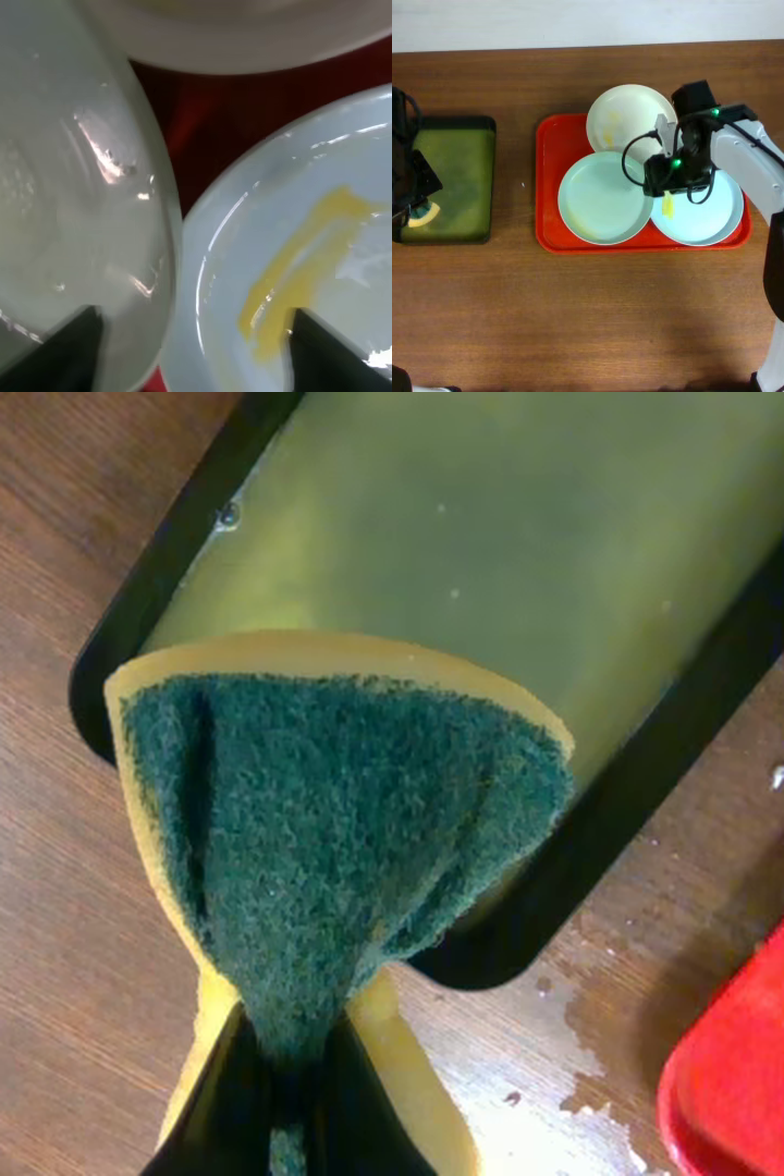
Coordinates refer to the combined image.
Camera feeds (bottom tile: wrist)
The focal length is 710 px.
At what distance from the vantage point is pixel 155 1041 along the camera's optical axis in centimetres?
29.0

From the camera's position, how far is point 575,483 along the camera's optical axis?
0.873 ft

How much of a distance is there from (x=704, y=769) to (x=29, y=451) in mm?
285

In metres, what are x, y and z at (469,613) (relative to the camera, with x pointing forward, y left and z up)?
(0.270, -0.028, 0.064)

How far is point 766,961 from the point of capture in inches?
11.94

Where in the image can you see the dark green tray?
(512, 589)

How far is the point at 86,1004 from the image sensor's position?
284 mm

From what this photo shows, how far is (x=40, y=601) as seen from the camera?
0.837 feet

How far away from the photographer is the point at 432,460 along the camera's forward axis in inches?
10.21

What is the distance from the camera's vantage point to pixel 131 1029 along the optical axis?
11.32 inches

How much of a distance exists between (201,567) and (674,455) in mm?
175

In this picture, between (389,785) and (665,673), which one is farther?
(665,673)

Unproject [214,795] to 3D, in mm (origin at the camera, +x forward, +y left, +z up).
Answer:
(77, 20, -1)

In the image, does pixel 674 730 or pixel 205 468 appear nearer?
pixel 205 468

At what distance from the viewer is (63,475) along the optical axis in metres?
0.249

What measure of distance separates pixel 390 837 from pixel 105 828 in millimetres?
225

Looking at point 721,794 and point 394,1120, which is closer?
point 394,1120

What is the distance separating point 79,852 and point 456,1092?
18.8 cm
